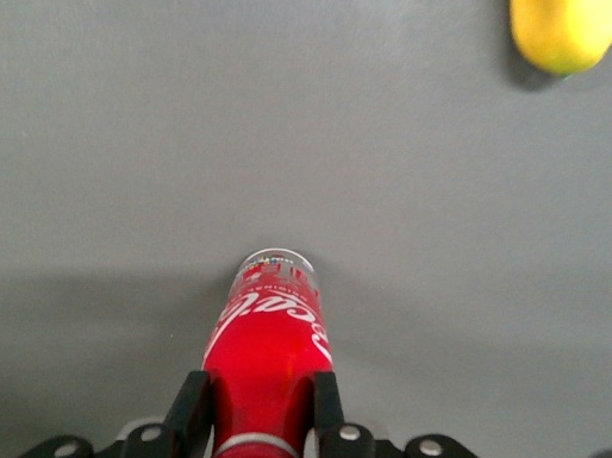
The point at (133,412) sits 31 cm from the camera.
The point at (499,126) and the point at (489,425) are 21 cm apart.
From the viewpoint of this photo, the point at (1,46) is 26 cm away.
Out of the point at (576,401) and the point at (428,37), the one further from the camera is the point at (576,401).
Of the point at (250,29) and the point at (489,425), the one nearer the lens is the point at (250,29).
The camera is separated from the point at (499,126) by 29 cm.
